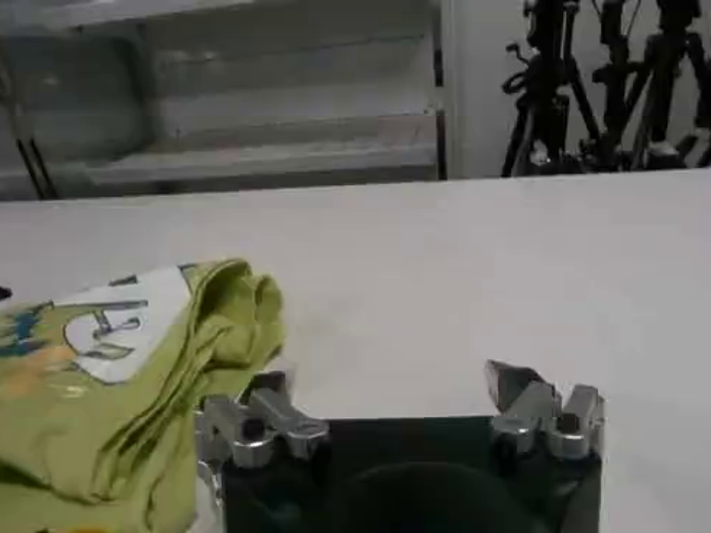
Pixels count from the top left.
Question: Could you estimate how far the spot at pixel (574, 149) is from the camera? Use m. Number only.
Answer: 1.291

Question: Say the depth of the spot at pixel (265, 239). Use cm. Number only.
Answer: 52.7

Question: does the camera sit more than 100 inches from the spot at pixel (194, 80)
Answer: No.

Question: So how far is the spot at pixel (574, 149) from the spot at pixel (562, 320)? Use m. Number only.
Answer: 1.130

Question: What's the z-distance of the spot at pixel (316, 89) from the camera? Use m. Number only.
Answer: 1.414

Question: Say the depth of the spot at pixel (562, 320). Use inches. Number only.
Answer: 12.7

